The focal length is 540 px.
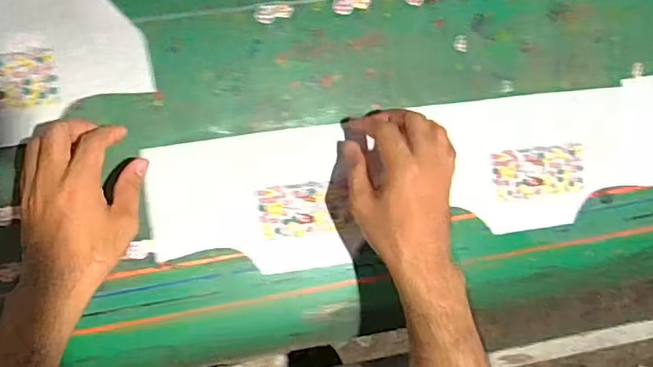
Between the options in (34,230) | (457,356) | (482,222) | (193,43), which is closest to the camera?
(34,230)

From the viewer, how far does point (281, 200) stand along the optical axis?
0.53 metres

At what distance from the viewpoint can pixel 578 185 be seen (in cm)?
60.7

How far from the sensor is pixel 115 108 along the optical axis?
0.48 meters

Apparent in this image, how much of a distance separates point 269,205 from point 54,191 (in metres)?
0.20

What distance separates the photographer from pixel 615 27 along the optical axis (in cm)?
62.1

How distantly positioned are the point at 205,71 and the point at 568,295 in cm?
44.5

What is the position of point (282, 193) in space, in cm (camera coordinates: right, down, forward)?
(-4.4, 1.0, 52.7)

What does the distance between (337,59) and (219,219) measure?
0.636 feet

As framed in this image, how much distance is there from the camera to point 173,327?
1.674 feet

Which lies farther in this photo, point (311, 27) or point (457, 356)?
point (311, 27)

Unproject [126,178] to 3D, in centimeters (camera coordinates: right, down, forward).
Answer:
(-17.2, -0.4, 44.8)

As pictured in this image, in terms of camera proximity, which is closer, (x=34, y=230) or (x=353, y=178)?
(x=34, y=230)

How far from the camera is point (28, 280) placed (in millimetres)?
379

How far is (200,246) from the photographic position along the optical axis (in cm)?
50.6

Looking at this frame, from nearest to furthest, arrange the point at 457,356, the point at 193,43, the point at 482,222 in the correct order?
the point at 457,356 < the point at 193,43 < the point at 482,222

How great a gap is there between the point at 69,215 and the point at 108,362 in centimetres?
17.3

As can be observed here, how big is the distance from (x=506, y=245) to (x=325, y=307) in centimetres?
20.1

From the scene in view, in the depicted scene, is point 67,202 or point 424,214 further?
point 424,214

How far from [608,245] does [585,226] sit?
0.131ft

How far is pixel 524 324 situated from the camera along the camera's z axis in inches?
23.50

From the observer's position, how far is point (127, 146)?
18.84 inches

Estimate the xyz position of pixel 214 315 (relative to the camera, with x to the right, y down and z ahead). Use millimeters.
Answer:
(-111, 131, 522)
